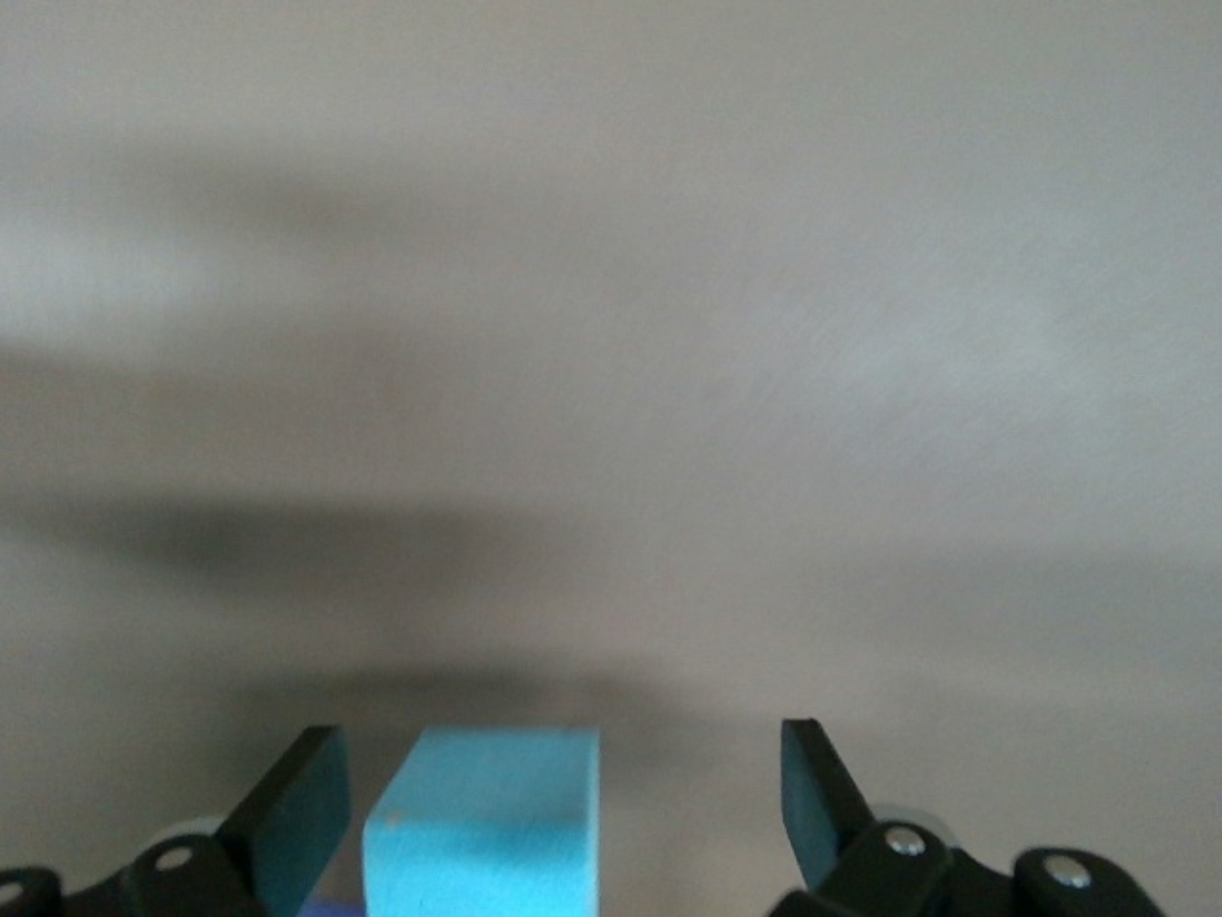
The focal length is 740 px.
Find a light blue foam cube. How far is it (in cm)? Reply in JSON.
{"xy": [484, 818], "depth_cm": 19.0}
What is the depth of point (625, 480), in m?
0.25
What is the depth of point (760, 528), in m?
0.25
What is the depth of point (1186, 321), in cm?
24.4
